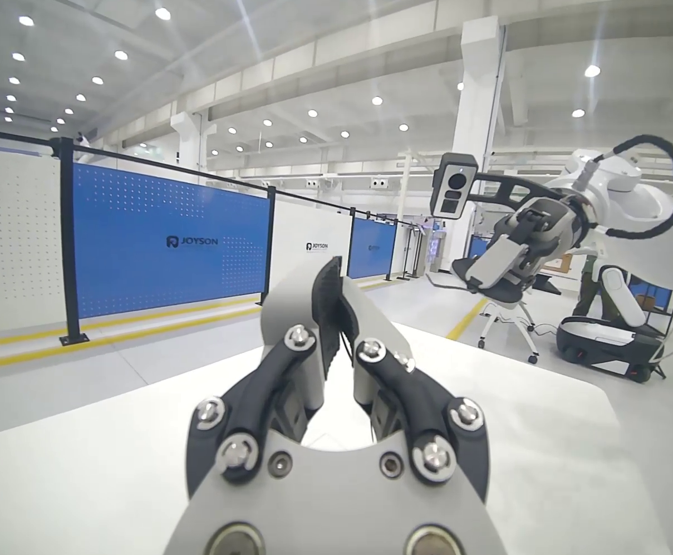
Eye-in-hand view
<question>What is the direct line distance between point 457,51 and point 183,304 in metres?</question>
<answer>Estimated: 4.48m.</answer>
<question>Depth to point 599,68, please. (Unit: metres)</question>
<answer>It's 2.96m away.</answer>
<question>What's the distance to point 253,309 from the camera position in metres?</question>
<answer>2.38m.</answer>
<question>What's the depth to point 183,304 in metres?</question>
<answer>2.03m from the camera.</answer>
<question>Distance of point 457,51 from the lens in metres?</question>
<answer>3.39m, roughly.</answer>
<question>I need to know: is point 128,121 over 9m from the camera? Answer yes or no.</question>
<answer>no</answer>
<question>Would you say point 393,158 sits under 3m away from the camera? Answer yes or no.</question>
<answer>no</answer>
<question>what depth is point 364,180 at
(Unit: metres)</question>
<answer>Roughly 5.47m from the viewpoint.</answer>
